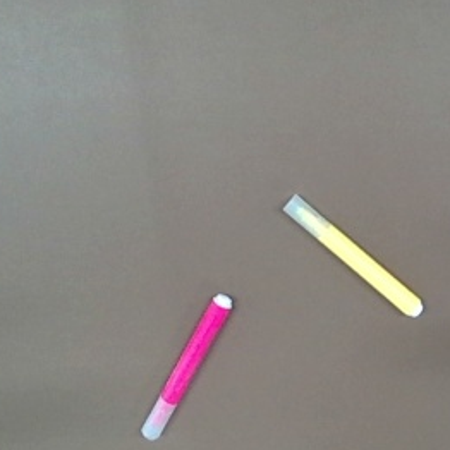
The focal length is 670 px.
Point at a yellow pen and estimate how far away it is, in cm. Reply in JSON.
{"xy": [297, 208], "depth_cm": 49.3}
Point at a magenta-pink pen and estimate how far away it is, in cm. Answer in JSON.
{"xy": [213, 316], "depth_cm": 51.4}
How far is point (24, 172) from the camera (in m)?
0.495
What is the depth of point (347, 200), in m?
0.500
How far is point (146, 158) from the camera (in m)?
0.493
